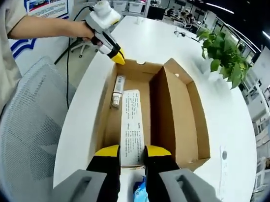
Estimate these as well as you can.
**Question:** Range to the long white carton at 132,128 in metres?
**Answer:** 0.123

**Question:** From the camera's viewpoint, is the point at 72,100 closer in than the open cardboard box at 181,117? Reply YES or NO.
**Answer:** NO.

**Question:** Need to know the nearer one: the point at 168,56 or the point at 93,78.
**Answer:** point at 93,78

